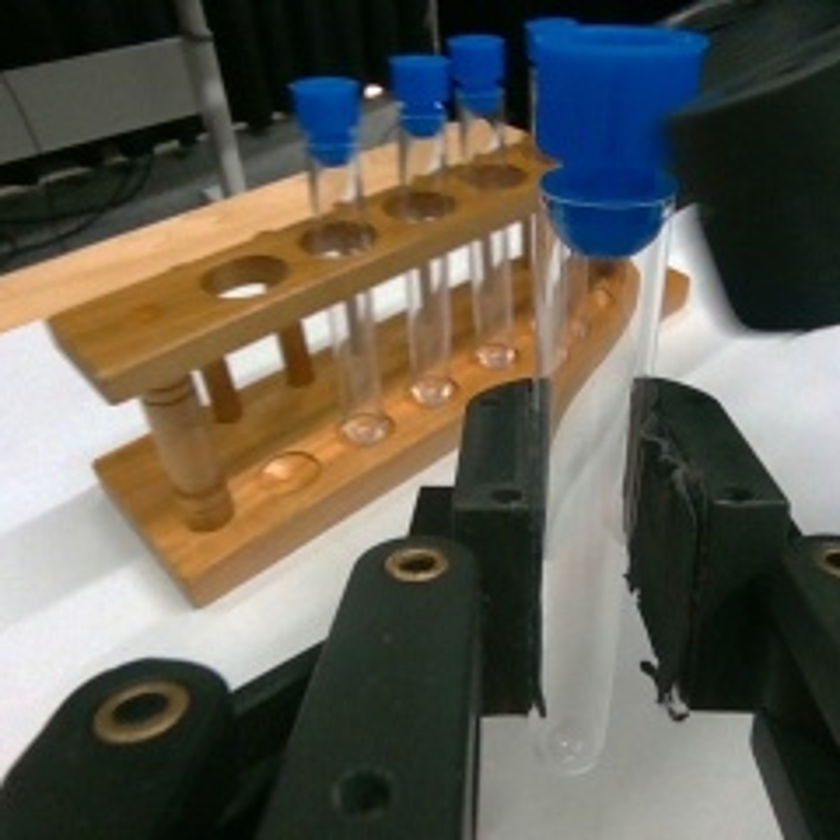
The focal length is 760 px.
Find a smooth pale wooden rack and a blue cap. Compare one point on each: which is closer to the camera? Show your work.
Smooth pale wooden rack: at (243, 477), depth ~ 24.2 cm
Blue cap: at (327, 96), depth ~ 19.2 cm
Compare the depths: 19.2 < 24.2
Answer: blue cap
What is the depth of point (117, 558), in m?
0.236
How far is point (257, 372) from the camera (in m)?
0.308
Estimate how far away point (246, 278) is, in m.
0.207
